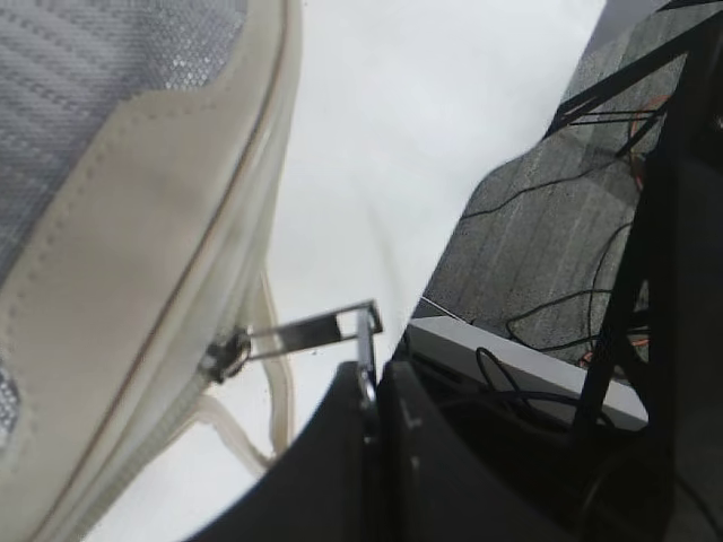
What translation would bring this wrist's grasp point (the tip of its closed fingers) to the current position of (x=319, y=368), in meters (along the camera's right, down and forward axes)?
(-0.023, 0.024, 0.147)

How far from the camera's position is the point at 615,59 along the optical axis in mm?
1416

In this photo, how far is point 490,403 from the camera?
556 millimetres

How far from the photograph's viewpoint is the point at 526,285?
1245 mm

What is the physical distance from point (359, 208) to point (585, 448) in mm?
320

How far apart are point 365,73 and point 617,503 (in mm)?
340

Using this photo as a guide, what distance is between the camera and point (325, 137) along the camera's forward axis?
0.946 feet

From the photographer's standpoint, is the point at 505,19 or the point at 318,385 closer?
the point at 318,385

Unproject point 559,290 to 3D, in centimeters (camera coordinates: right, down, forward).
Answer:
(45.1, 8.7, 126.9)

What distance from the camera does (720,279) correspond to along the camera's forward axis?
347 mm

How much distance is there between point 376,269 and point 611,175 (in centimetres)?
126.0

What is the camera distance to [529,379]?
2.150 feet

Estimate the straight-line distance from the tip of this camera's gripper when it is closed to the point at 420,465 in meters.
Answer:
0.043

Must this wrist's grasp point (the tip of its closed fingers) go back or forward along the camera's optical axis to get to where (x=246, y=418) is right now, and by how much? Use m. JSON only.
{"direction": "forward", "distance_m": 0.133}

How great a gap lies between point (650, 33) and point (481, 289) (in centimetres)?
85.7

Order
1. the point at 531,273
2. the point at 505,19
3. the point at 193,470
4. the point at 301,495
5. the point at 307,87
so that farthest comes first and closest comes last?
1. the point at 531,273
2. the point at 505,19
3. the point at 307,87
4. the point at 193,470
5. the point at 301,495

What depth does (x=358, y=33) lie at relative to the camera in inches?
11.90

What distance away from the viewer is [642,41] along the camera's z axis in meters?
1.452

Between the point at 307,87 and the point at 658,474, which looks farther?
the point at 658,474

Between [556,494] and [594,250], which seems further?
[594,250]

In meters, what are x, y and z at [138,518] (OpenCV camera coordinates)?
(-0.092, 0.110, 0.231)

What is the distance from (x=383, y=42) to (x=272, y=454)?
22.1 centimetres

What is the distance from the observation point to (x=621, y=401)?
1.557ft

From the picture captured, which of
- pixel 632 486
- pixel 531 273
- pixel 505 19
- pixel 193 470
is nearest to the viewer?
pixel 193 470

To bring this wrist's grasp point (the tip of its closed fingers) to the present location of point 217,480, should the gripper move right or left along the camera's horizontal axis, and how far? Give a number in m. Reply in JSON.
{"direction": "left", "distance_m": 0.066}

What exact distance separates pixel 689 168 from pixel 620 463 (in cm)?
21.9

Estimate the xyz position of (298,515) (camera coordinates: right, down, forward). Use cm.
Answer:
(-0.7, 3.1, 6.6)
